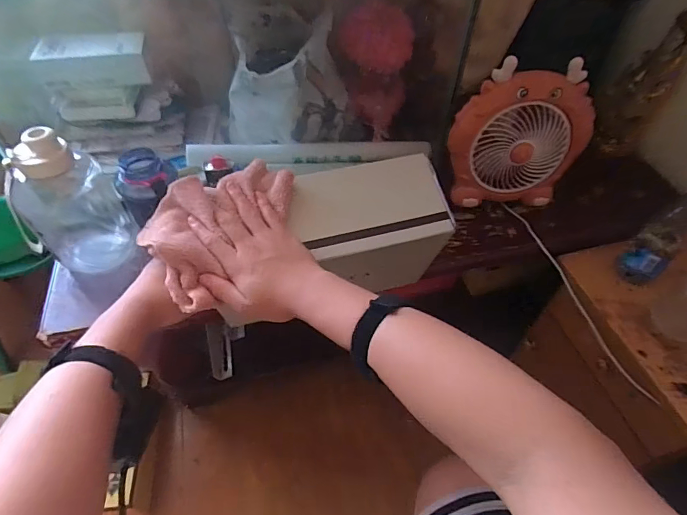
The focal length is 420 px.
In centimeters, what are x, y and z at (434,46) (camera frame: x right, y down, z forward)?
(18.9, -43.4, 85.0)

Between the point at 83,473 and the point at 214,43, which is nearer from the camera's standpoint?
the point at 83,473

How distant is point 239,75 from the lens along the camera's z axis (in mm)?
724

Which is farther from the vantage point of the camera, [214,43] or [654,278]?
[214,43]

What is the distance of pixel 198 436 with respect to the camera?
1.038m

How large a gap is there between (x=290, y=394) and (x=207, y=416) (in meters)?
0.218

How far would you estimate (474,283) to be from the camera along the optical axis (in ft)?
3.991

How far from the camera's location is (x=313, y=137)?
2.737ft

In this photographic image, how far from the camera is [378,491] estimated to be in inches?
38.17

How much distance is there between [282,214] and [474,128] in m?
0.400

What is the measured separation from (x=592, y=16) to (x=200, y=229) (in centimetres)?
93.4

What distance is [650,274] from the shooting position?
707 mm

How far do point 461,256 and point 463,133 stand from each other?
22.0 centimetres

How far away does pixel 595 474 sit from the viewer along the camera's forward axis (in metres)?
0.233

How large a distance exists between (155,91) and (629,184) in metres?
0.980

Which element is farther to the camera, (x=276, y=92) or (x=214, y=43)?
(x=214, y=43)

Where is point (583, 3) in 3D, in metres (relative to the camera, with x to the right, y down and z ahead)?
(0.520, -0.550, 0.875)

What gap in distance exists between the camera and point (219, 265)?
18.25 inches

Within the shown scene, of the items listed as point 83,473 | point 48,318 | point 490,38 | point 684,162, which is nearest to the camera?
point 83,473

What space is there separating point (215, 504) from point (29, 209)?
27.51 inches

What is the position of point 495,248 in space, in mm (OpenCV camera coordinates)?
(298, -17, 800)

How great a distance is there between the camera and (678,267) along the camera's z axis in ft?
2.169

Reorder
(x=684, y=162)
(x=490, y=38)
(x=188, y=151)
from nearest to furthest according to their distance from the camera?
(x=188, y=151), (x=490, y=38), (x=684, y=162)
